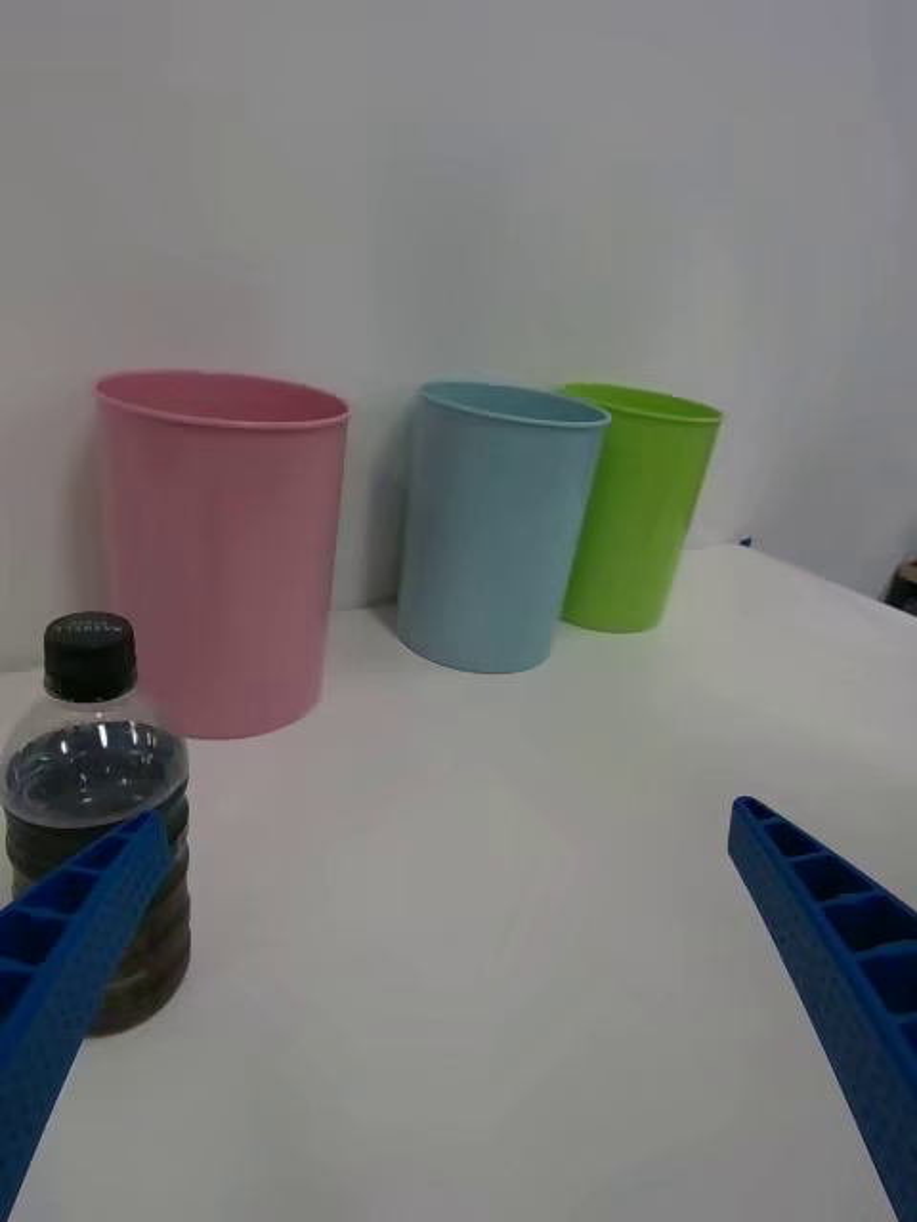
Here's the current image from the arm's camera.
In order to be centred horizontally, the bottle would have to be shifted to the right.
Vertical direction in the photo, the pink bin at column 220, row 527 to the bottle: down.
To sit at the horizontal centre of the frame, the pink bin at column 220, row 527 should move right.
